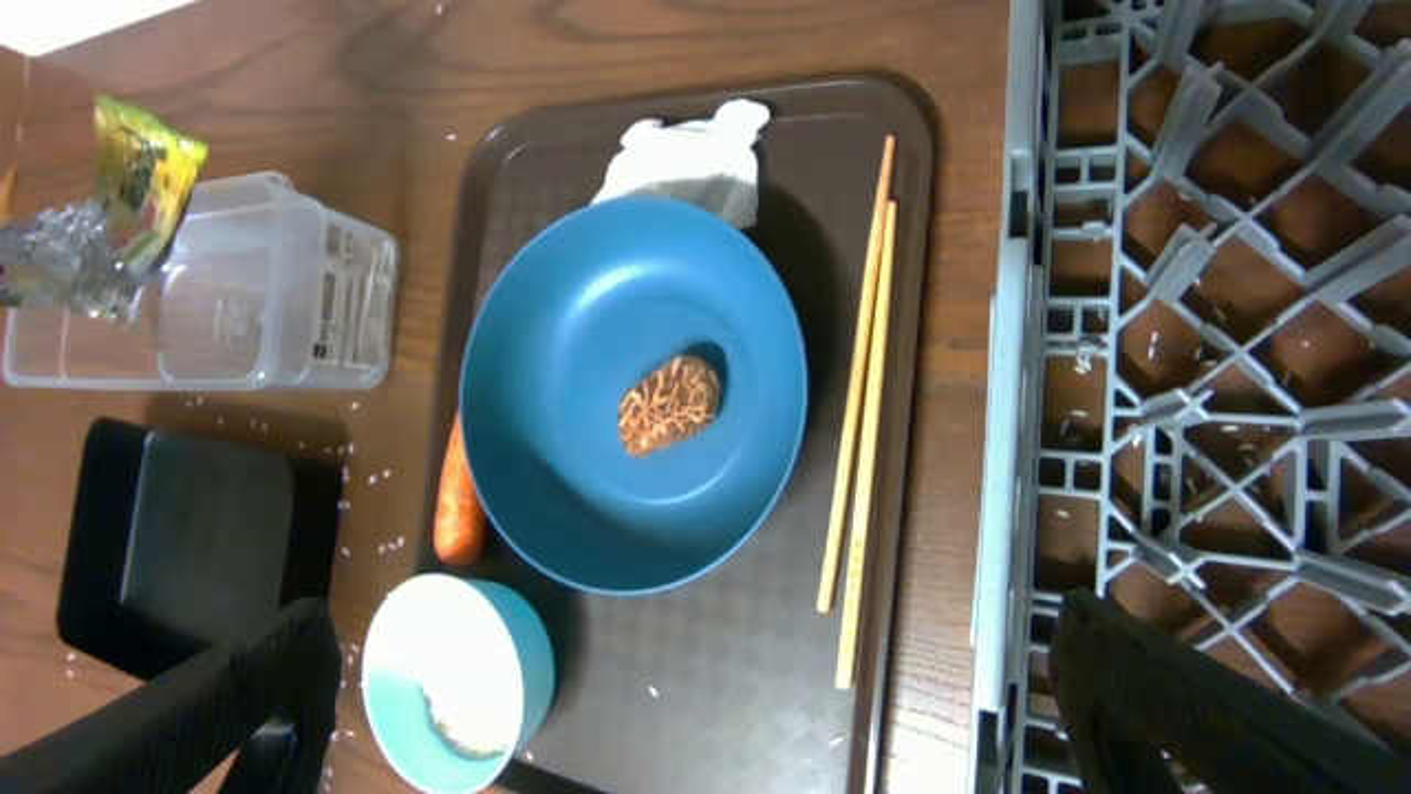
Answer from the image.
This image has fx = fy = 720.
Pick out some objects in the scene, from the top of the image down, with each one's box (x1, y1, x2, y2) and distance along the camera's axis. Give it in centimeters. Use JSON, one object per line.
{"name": "white dish rack", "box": [970, 0, 1411, 794], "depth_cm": 27.4}
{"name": "black tray", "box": [428, 77, 935, 794], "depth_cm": 37.4}
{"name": "white cloth", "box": [593, 99, 769, 229], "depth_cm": 39.1}
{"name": "clear plastic container", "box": [4, 174, 397, 390], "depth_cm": 56.8}
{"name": "blue bowl", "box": [461, 198, 807, 596], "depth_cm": 41.6}
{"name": "wooden chopstick", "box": [836, 201, 897, 688], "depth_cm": 35.2}
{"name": "brown patterned food item", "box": [617, 355, 721, 457], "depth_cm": 37.3}
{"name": "orange carrot", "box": [434, 412, 485, 565], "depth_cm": 43.2}
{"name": "black plastic container", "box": [57, 419, 342, 679], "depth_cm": 58.8}
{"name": "blue cup", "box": [362, 573, 556, 794], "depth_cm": 42.4}
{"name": "brown patterned food item", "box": [421, 684, 514, 761], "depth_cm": 43.0}

